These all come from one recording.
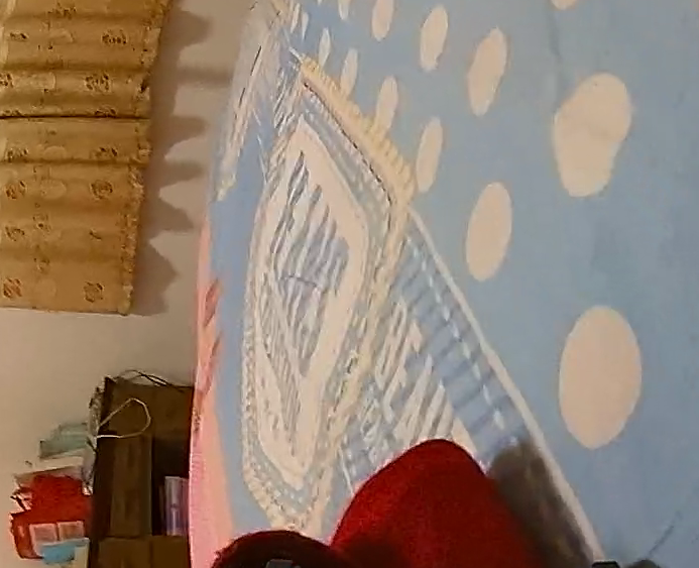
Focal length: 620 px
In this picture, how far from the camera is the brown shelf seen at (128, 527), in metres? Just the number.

1.89

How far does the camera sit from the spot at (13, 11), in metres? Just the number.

1.71

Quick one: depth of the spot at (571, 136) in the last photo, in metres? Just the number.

0.14

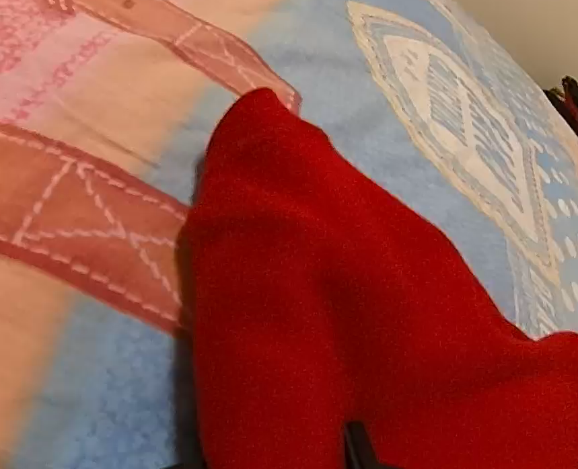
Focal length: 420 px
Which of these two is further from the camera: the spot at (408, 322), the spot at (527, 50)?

spot at (527, 50)

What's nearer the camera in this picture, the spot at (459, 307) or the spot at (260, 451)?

spot at (260, 451)

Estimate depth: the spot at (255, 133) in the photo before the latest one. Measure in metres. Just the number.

0.73

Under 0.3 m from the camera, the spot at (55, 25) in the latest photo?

yes

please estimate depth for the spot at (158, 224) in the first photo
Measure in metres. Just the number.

2.28

